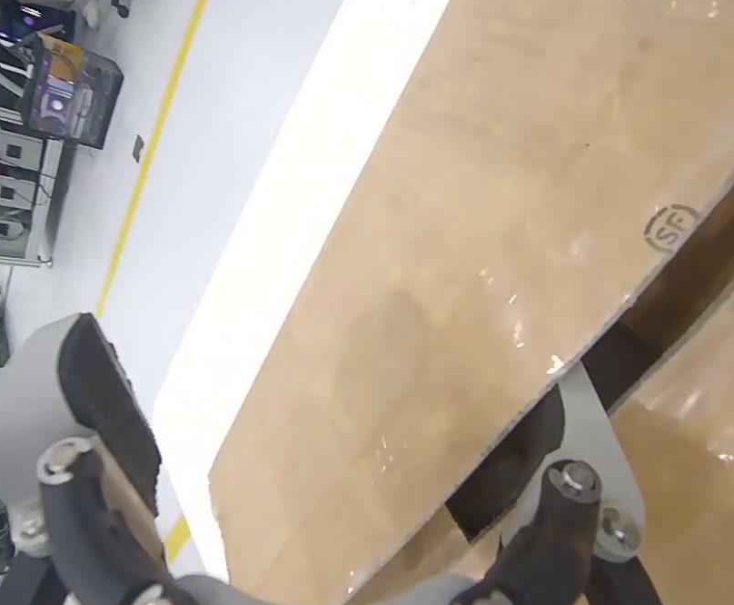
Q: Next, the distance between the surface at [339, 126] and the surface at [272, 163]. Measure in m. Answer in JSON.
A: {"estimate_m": 0.10}
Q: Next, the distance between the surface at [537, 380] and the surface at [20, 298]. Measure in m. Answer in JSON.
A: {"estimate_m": 5.03}
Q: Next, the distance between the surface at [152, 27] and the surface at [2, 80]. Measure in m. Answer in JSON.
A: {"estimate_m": 0.98}
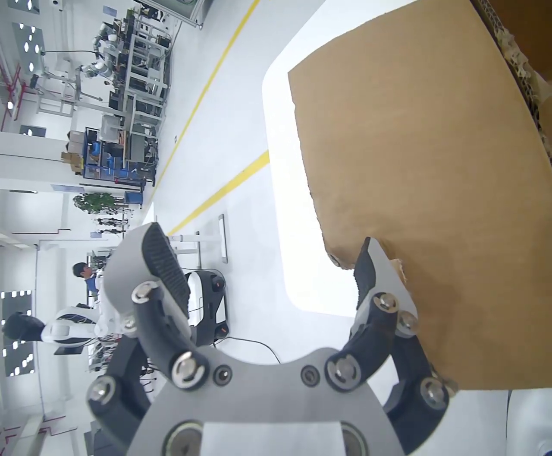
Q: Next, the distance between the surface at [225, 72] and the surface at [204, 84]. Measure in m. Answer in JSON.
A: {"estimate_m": 0.58}
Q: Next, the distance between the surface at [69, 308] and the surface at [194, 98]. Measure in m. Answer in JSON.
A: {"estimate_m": 2.77}
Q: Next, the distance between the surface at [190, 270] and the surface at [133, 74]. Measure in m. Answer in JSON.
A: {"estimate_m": 3.98}
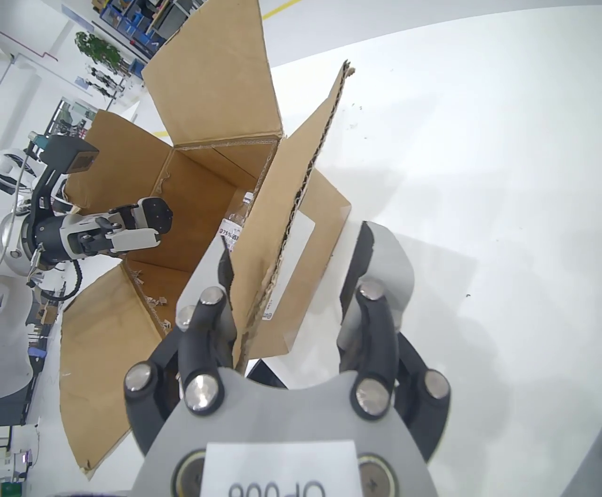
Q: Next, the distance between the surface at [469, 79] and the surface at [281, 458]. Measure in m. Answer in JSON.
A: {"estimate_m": 0.41}
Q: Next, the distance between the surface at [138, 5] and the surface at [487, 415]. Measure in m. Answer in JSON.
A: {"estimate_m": 6.92}
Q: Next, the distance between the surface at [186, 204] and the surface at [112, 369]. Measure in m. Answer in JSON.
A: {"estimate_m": 0.29}
